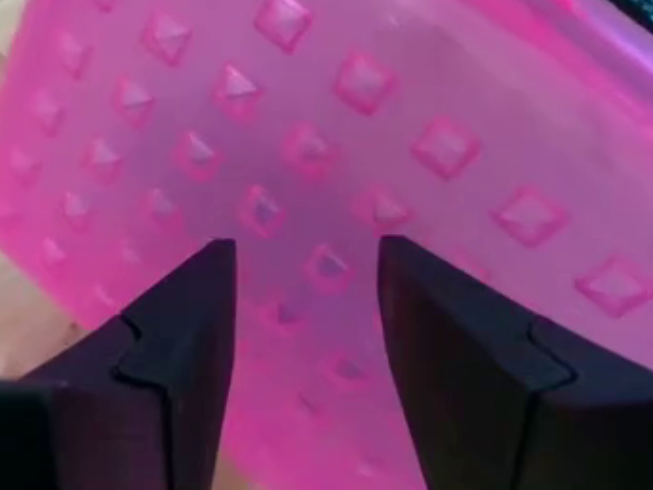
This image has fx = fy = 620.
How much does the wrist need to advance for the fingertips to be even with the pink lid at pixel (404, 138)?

2.3 cm

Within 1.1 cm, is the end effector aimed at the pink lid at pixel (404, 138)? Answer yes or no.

no

